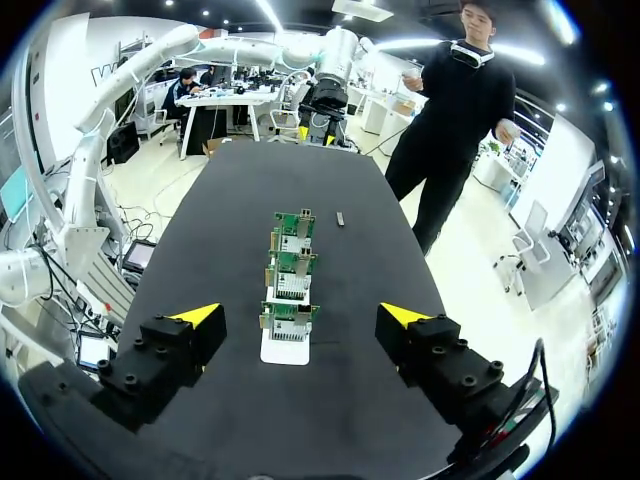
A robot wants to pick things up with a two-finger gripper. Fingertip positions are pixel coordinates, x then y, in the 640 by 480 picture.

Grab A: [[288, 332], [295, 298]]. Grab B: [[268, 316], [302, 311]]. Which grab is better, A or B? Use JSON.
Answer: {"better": "A", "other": "finger_hits_object"}

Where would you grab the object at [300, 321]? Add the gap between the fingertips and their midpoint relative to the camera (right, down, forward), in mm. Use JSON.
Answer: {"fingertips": [[255, 307], [322, 319]], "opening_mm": 84, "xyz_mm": [-23, 98, 244]}

